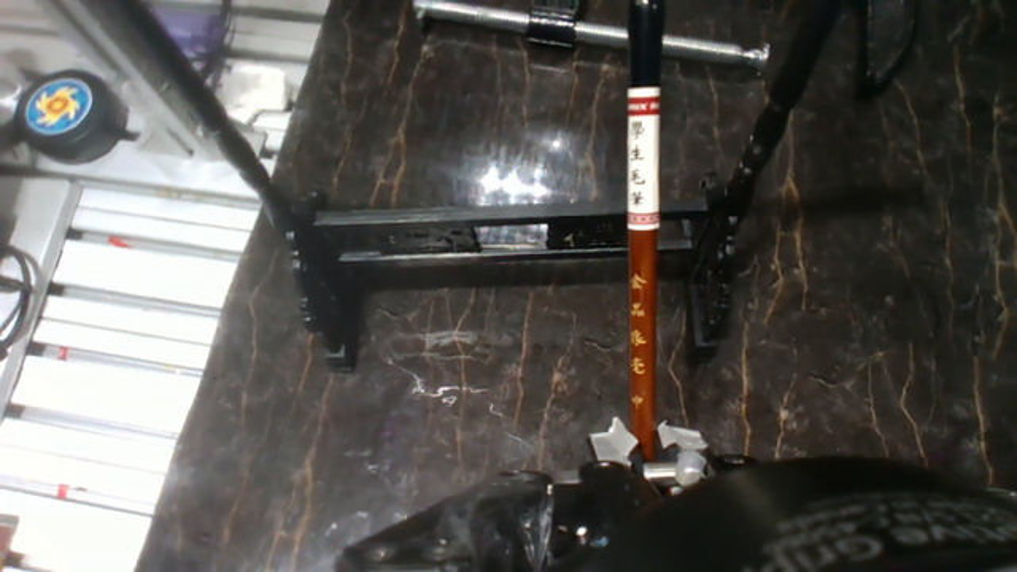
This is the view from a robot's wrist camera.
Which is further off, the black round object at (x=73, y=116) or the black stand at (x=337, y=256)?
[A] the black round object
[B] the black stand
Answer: [A] the black round object
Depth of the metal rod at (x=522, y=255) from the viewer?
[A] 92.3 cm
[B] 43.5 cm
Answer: [B] 43.5 cm
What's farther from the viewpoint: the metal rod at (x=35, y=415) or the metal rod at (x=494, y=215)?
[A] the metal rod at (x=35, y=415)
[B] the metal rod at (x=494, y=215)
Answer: [A] the metal rod at (x=35, y=415)
